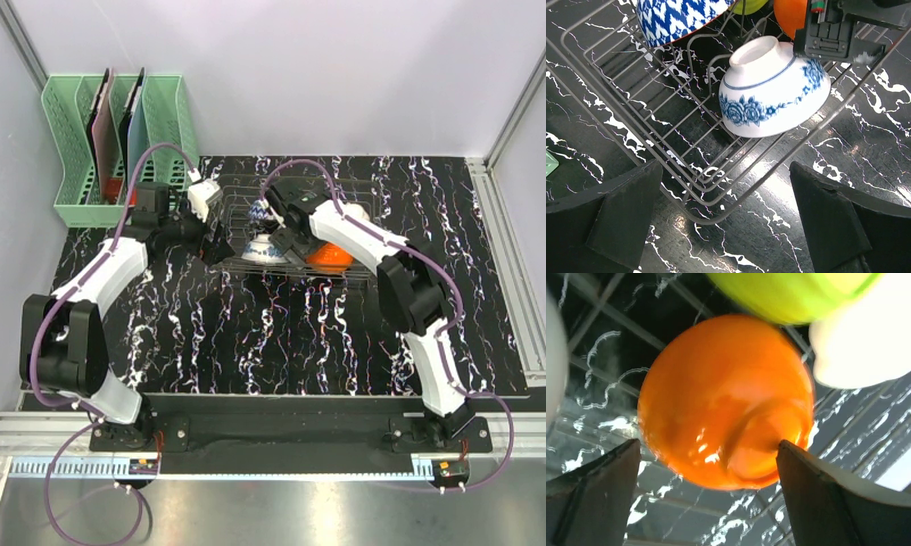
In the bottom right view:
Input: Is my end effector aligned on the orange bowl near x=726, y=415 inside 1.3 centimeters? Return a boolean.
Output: False
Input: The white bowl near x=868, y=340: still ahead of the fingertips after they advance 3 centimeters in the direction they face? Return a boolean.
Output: True
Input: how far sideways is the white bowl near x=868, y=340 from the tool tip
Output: Right 9.9 centimeters
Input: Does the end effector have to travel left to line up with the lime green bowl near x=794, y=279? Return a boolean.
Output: False
